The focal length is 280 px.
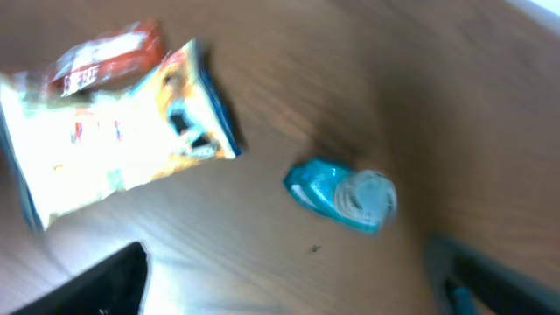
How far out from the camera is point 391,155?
365 mm

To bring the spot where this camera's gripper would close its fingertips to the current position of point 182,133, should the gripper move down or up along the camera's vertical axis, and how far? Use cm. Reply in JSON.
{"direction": "up", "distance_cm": 5.8}

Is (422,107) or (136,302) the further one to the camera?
(422,107)

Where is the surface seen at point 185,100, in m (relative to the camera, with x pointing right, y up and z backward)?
(-0.095, 0.058, -0.292)

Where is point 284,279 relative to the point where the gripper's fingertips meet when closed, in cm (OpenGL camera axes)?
(0.9, -10.9, -23.4)

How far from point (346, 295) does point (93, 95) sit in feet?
1.243

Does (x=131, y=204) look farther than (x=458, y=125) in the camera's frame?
No

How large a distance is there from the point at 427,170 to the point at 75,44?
461 mm

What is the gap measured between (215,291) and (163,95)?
0.220m

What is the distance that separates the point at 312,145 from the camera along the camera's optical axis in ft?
1.160

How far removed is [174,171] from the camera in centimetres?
32.9

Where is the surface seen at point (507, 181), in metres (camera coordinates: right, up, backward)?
(0.311, -0.035, -0.381)

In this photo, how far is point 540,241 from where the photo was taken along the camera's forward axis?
1.230ft

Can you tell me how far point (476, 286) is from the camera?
2.77 inches

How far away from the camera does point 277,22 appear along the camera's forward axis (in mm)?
369

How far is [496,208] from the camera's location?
1.224 feet

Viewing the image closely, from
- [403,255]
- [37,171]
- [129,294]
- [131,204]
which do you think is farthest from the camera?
[403,255]

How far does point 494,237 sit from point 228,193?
13.74 inches

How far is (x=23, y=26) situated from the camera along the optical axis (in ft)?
1.074

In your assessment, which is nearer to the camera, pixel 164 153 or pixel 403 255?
pixel 164 153

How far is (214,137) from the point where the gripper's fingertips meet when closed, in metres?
0.225

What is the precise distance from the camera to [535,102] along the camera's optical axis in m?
0.403

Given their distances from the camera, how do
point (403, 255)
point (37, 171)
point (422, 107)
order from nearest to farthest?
point (37, 171), point (403, 255), point (422, 107)

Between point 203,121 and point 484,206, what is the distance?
0.373 metres

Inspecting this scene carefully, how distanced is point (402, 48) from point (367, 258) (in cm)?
28.2

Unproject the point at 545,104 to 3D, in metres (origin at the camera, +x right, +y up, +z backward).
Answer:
(0.385, 0.074, -0.404)

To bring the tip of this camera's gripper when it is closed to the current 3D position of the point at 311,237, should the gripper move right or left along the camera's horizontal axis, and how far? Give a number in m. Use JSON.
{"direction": "right", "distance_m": 0.041}
